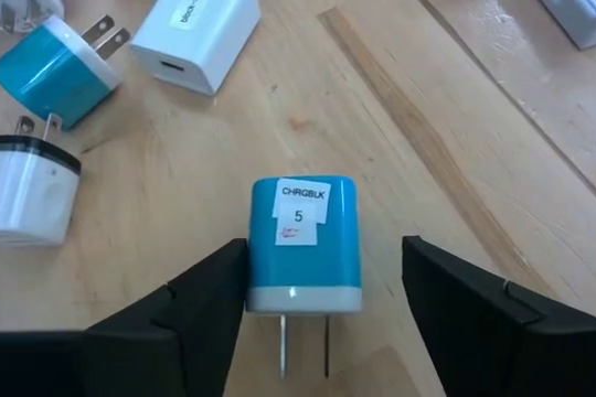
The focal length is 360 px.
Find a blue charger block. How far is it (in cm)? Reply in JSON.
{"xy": [304, 233], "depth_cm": 10.0}
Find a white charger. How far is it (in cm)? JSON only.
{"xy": [191, 38], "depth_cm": 14.0}
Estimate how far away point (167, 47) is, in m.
0.140
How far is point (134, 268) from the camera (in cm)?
13.8
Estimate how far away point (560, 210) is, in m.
0.126
